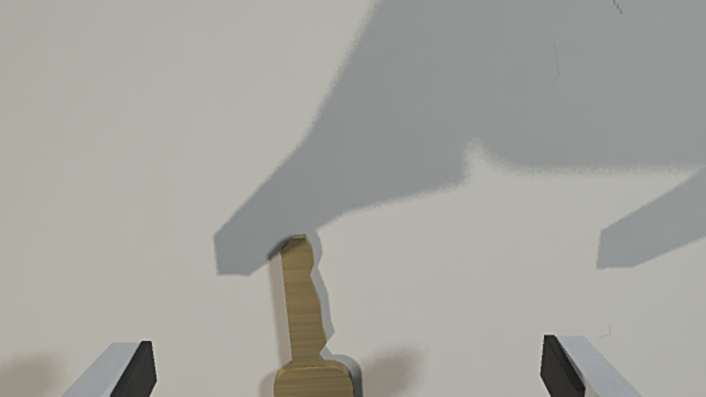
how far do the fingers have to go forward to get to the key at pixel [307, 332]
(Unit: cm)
That'd be 2.0 centimeters.
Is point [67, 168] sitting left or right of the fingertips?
From what I can see, left.
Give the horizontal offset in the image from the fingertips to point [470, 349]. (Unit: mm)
Looks like 30 millimeters to the right.
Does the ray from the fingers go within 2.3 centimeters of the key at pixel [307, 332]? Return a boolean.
True
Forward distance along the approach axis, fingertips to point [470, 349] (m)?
0.023 meters ahead.
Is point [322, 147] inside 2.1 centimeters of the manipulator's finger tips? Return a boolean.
False
